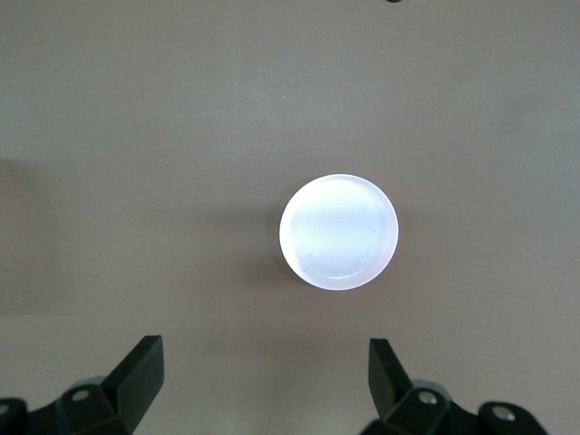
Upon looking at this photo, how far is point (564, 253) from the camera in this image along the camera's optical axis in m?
0.574

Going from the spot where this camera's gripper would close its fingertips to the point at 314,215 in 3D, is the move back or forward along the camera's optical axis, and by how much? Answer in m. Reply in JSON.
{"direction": "forward", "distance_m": 0.394}

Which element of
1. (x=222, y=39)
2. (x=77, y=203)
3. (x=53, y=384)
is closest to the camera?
(x=222, y=39)

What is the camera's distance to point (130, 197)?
1.824ft

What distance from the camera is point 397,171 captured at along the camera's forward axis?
0.551 m

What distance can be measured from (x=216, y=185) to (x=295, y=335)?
285 millimetres

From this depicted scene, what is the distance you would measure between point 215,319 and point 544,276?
556mm

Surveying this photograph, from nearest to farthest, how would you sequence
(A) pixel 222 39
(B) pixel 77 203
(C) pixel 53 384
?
(A) pixel 222 39
(B) pixel 77 203
(C) pixel 53 384

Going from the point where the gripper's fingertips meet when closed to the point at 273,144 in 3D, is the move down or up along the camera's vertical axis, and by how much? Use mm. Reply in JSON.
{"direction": "up", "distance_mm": 175}

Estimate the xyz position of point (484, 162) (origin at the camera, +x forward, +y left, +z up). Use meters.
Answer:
(0.549, -0.303, 0.089)

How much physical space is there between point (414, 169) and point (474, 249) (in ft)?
0.551

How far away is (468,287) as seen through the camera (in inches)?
22.97

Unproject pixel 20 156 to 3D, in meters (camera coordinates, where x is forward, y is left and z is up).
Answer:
(0.544, 0.426, 0.098)

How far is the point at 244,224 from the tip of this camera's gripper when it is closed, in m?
0.409

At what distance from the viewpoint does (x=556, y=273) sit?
1.904ft

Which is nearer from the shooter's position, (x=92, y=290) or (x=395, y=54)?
(x=395, y=54)

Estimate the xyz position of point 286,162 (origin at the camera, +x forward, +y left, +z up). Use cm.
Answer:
(54.8, 0.8, 8.8)

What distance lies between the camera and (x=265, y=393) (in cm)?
61.4

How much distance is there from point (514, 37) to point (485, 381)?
22.29 inches

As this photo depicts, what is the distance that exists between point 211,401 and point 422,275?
427 mm

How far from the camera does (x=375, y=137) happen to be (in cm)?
54.2

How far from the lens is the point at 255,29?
516 millimetres

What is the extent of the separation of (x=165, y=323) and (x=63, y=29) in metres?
0.480

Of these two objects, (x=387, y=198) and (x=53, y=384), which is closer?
(x=387, y=198)

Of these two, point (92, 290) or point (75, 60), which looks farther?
point (92, 290)

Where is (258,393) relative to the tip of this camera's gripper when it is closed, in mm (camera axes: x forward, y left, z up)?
(450, 48, -248)

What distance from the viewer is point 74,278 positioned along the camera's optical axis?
578 mm
